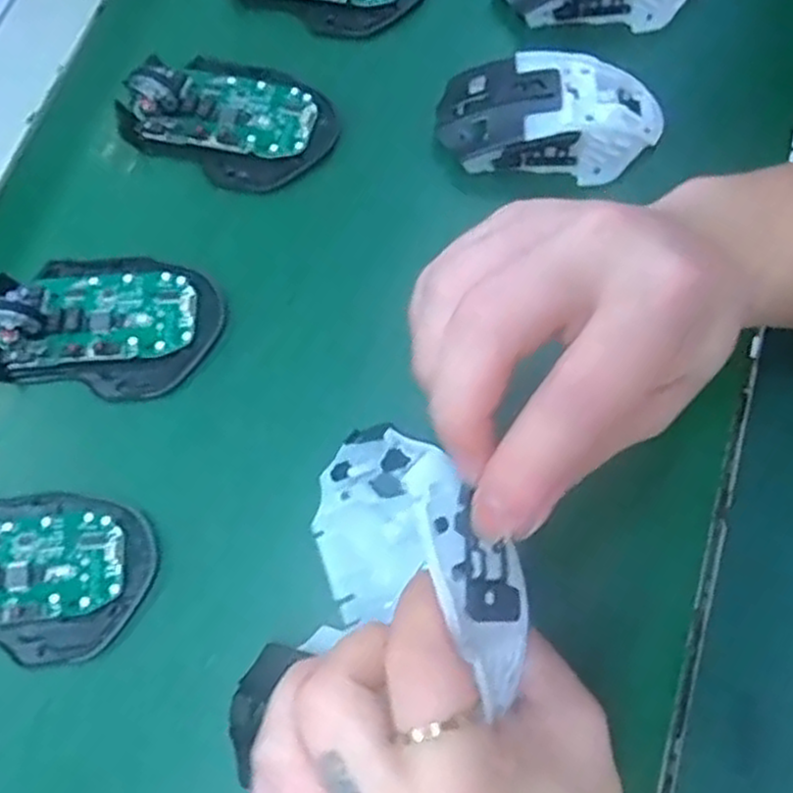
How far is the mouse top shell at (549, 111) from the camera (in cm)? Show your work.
Endpoints: (438, 104), (663, 131)
True size ≈ 11.8 cm
Apparent size = sqrt((663 - 438)^2 + (131 - 104)^2) = 227 px
Focal length ≈ 770 px
Depth = focal length * true size / apparent size = 770 * 11.8 / 227 = 40.0 cm
